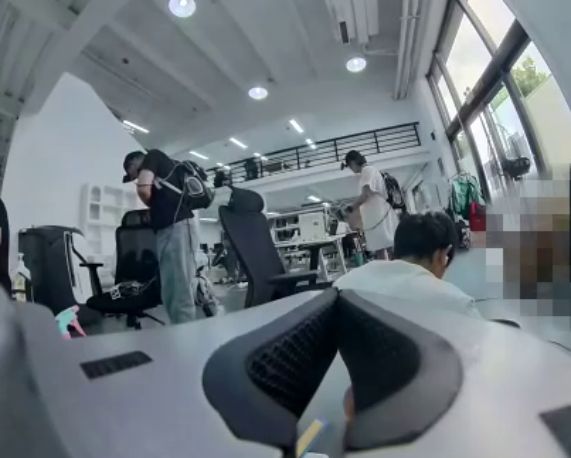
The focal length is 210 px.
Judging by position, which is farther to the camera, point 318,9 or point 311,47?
point 311,47

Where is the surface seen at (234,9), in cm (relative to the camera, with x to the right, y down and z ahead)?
(-159.5, -505.8, 354.1)

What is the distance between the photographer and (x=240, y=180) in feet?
25.51

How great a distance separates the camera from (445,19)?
216.4 centimetres

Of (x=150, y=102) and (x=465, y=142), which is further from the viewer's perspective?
(x=150, y=102)

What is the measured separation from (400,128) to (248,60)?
520.7 centimetres

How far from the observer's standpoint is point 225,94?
266.79 inches

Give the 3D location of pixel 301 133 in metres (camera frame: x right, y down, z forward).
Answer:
(0.430, -3.110, 6.588)

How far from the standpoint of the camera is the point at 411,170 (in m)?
5.82

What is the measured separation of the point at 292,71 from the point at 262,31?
174.6 cm

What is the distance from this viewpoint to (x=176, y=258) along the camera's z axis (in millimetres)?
1525

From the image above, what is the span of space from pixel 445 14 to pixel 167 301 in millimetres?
6152

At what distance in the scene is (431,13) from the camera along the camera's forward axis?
2.18m

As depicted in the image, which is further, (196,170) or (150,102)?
(150,102)

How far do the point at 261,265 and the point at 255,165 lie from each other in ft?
22.04

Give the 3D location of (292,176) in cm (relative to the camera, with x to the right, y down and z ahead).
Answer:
(19.3, -163.8, 663.8)

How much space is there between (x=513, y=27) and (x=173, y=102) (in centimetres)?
923.8

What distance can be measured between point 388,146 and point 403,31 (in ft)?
10.88

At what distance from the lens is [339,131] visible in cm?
609.8

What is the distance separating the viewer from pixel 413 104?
5068 millimetres

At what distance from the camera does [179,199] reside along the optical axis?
60.75 inches

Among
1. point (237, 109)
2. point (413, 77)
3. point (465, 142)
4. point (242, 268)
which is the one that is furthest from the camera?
point (237, 109)

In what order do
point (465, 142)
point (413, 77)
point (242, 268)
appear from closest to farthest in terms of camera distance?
1. point (242, 268)
2. point (465, 142)
3. point (413, 77)
